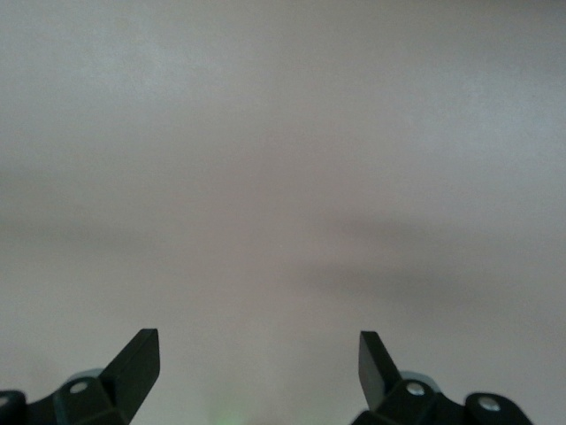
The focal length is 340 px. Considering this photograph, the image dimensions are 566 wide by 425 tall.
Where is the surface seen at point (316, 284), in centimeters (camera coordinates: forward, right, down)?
(57.3, 5.2, 11.8)

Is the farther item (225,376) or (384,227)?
(225,376)

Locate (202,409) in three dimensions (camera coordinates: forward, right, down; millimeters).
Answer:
(632, -155, 364)

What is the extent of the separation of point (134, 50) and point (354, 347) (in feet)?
1.929

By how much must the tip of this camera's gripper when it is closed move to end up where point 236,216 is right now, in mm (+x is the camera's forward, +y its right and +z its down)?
(379, -66, -56)

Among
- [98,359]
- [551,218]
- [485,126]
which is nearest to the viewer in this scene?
[485,126]

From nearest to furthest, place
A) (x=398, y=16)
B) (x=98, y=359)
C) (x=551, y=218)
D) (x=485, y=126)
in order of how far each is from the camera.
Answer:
(x=398, y=16), (x=485, y=126), (x=551, y=218), (x=98, y=359)

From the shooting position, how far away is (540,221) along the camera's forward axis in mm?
550

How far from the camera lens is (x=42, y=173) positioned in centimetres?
52.3

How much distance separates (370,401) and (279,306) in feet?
1.524

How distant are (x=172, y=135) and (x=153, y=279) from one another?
23.9cm

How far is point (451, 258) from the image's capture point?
564mm

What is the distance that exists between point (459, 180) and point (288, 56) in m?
0.322

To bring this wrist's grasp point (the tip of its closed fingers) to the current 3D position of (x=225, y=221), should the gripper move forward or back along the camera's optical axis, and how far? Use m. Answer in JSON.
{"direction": "forward", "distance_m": 0.381}

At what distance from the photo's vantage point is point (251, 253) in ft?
1.832

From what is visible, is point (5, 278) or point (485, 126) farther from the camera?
point (5, 278)

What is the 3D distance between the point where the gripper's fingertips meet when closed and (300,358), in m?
0.486

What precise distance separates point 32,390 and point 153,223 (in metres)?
0.402

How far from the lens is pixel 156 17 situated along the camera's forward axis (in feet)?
1.549

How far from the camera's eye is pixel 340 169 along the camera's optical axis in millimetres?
527

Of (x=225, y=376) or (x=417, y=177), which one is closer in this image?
(x=417, y=177)

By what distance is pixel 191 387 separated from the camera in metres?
0.620

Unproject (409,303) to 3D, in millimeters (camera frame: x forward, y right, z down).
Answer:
(583, 213, 153)

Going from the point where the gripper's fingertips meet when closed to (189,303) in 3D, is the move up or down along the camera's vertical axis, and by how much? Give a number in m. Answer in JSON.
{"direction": "down", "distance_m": 0.092}

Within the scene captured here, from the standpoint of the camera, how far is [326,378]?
0.617 m

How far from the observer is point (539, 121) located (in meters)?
0.512

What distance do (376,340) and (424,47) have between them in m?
0.481
